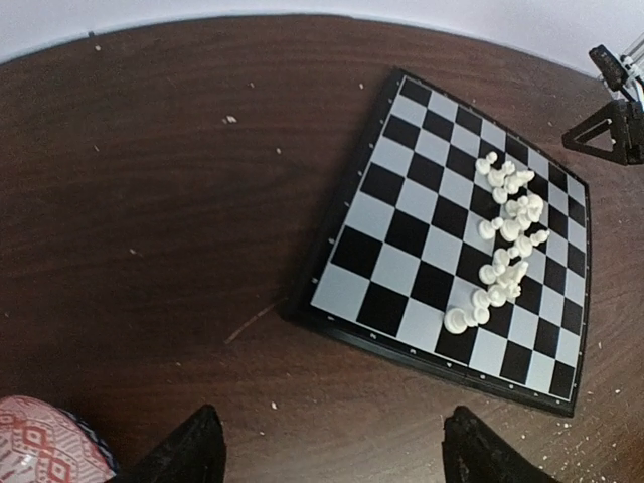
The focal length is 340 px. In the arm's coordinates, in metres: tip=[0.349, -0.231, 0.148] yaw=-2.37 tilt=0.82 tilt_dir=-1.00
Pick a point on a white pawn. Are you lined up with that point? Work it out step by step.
White pawn: pixel (488, 228)
Spot straight below the gripper: (292, 399)
Gap right in the picture ≈ 0.159 m
Gap up in the picture ≈ 0.135 m
Picture right, in the arm's axes = (cos(yaw), sin(yaw)) = (cos(-2.37), sin(-2.37)) = (-0.717, -0.697)
Picture up, in the arm's axes = (-sin(yaw), cos(yaw)) = (0.697, -0.717)
Move = gap right * picture right + gap up * picture up = 0.159 * (-0.717, -0.697) + 0.135 * (0.697, -0.717) = (-0.020, -0.208) m
Target = tip + move = (0.349, -0.231) + (-0.020, -0.208) = (0.329, -0.439) m
Distance to move = sqrt((-0.020)^2 + (-0.208)^2) = 0.209 m
Lined up (within 0.02 m)? 0.209 >= 0.02, so no
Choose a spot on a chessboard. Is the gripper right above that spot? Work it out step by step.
Chessboard: pixel (398, 252)
Spot straight below the gripper: (292, 399)
Gap right in the picture ≈ 0.073 m
Gap up in the picture ≈ 0.107 m
Picture right, in the arm's axes = (cos(yaw), sin(yaw)) = (cos(-2.37), sin(-2.37)) = (-0.717, -0.697)
Picture up, in the arm's axes = (-sin(yaw), cos(yaw)) = (0.697, -0.717)
Move = gap right * picture right + gap up * picture up = 0.073 * (-0.717, -0.697) + 0.107 * (0.697, -0.717) = (0.022, -0.128) m
Target = tip + move = (0.349, -0.231) + (0.022, -0.128) = (0.371, -0.359) m
Distance to move = sqrt(0.022^2 + (-0.128)^2) = 0.130 m
Lined up (within 0.02 m)? 0.130 >= 0.02, so no
